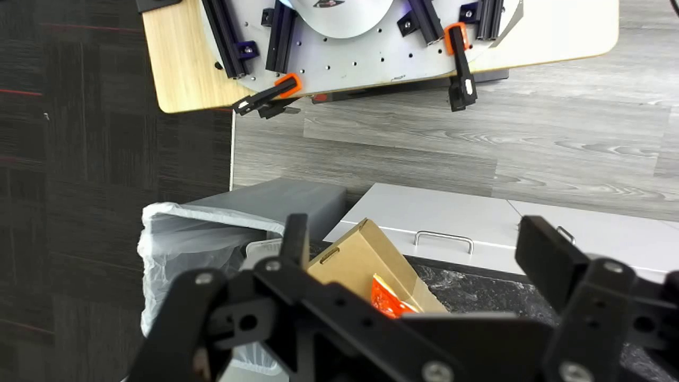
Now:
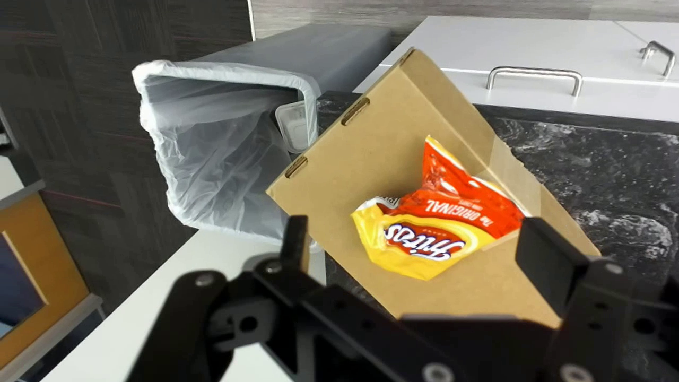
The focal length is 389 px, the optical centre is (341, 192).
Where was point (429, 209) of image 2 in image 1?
hidden
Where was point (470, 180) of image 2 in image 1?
[400, 304]
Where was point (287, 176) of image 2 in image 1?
hidden
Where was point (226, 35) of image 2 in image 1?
[207, 179]
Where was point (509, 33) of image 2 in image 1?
[433, 203]
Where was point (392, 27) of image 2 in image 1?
[347, 187]
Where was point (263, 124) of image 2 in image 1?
[234, 257]
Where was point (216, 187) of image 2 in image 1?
hidden
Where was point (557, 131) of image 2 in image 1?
[455, 276]
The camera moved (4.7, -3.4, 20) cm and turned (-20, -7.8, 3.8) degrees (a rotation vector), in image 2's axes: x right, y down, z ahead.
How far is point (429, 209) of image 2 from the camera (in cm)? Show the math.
In image 1: hidden, so can't triangulate
Depth ≈ 33.3 cm
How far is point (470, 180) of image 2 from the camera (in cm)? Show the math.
In image 1: (400, 304)
Lens distortion: small
With the camera's turn undone = (400, 304) rotated by (20, 7.8, -3.8) degrees = (456, 160)
Parallax in y = 160 - 180 = -20 px
Pixels from centre = 160 - 192 = -32 px
Depth = (focal length × move down - pixels from centre × move ahead) / parallax = (389 × (-3.4) - (-32) × 20) / (-20) = (-1322.6 - (-640)) / (-20) = -682.6 / (-20) = 34.1 cm
